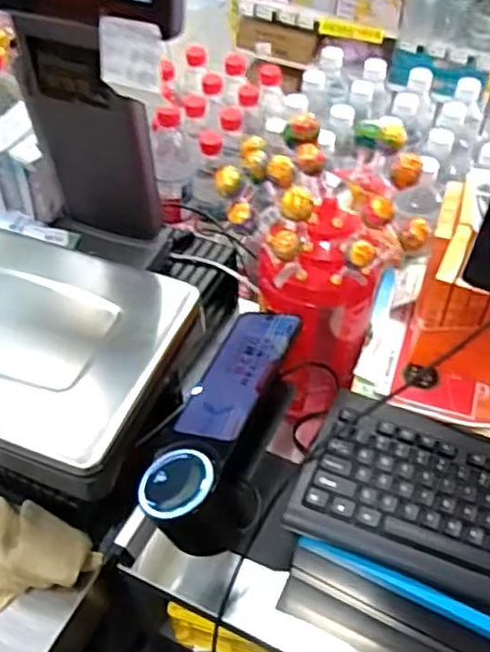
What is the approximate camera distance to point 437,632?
1.933 ft

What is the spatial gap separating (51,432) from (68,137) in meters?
0.332

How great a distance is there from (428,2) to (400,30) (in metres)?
0.143

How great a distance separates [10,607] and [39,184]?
49.5 cm

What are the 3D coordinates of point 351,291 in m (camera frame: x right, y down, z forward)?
(0.106, -0.030, 0.690)

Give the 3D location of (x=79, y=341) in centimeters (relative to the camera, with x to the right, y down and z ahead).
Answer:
(-18.9, 2.2, 76.5)

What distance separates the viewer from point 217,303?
3.075ft

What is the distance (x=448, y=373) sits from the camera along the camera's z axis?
715 mm

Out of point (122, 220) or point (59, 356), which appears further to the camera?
point (122, 220)

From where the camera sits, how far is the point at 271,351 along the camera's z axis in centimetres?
64.6

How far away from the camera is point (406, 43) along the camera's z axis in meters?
2.590

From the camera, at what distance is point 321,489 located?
23.38 inches

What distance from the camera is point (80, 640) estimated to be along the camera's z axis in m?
0.706

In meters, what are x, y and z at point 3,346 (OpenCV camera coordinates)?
(-0.266, 0.026, 0.733)

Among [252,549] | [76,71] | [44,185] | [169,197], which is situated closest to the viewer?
[252,549]

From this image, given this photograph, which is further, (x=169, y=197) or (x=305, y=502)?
(x=169, y=197)

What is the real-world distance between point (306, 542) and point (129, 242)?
44.8 centimetres

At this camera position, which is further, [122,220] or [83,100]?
[122,220]

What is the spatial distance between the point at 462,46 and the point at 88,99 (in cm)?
211.7

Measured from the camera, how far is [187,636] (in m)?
0.805

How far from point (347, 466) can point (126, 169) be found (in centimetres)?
41.3

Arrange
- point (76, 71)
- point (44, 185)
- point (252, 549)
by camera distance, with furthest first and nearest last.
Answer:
1. point (44, 185)
2. point (76, 71)
3. point (252, 549)

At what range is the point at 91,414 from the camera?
769mm
